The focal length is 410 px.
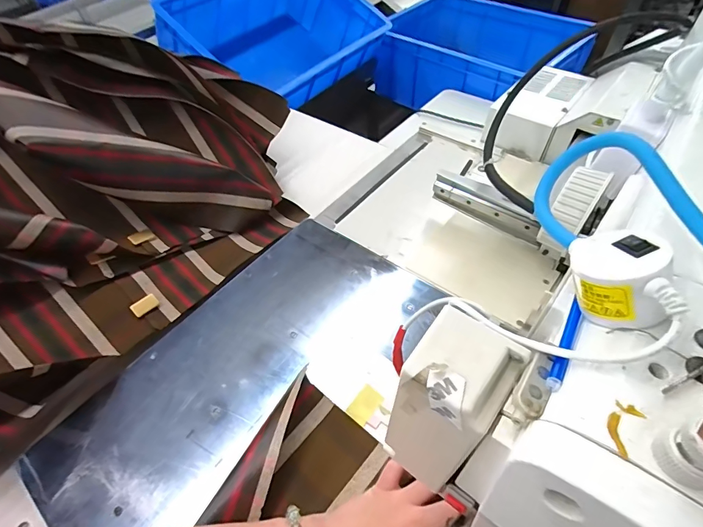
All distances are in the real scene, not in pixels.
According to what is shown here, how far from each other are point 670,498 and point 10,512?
52.2 centimetres

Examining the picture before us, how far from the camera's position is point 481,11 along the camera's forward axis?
132.1 centimetres

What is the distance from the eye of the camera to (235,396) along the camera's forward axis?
0.43m

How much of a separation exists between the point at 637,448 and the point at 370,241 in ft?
1.48

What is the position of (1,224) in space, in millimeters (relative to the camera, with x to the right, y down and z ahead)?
(-400, -44, 430)

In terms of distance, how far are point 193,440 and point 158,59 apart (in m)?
0.54

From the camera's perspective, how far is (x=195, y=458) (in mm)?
392

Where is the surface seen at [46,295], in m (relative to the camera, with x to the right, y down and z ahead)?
(-0.375, 0.039, 0.466)

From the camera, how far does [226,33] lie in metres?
1.14

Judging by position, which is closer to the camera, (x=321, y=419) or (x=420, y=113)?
(x=321, y=419)

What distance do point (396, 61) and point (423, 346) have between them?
46.38 inches

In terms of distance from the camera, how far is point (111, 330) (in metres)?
0.46

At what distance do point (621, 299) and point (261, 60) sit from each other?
1275 millimetres

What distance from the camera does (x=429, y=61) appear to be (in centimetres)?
114.1

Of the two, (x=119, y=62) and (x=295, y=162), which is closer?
(x=119, y=62)

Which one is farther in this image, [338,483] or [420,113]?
[420,113]

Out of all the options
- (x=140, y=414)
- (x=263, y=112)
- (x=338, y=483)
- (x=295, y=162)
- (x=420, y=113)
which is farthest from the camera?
(x=420, y=113)

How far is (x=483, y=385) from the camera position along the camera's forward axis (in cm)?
18.1

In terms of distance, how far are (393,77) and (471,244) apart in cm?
83.3

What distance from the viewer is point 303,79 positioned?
0.96 metres

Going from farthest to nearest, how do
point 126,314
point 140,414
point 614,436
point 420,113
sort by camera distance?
1. point 420,113
2. point 126,314
3. point 140,414
4. point 614,436

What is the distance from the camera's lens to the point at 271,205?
611 millimetres

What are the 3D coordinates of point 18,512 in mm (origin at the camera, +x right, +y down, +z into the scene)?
(-328, 244, 371)
